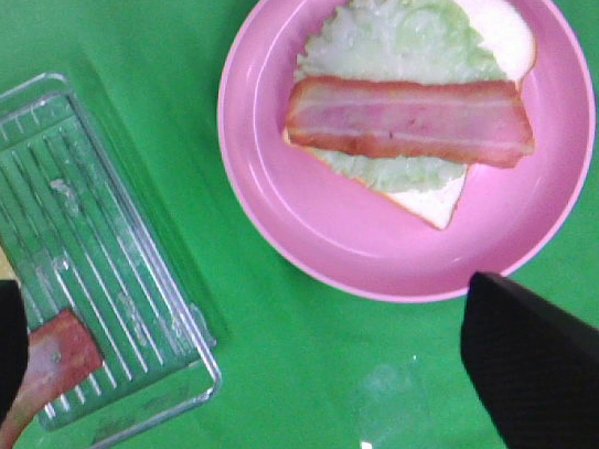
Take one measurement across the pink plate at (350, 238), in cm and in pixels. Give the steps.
True size ≈ 20.4 cm
Opposite edges: (236, 194), (575, 40)
Size in the image = √((575 − 236)² + (194 − 40)²) = 372 px
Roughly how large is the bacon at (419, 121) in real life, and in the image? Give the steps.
True size ≈ 13.4 cm
Opposite edges: (286, 118), (529, 124)
Size in the image = √((529 − 286)² + (124 − 118)²) = 243 px
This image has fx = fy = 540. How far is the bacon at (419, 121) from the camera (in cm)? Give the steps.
Distance from the camera = focal length × true size / size in the image = 540 × 13.4 / 243 = 29.8 cm
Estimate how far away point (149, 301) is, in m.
0.339
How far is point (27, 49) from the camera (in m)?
0.337
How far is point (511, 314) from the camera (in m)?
0.102
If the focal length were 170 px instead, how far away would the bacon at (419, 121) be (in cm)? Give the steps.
Distance from the camera = focal length × true size / size in the image = 170 × 13.4 / 243 = 9.4 cm
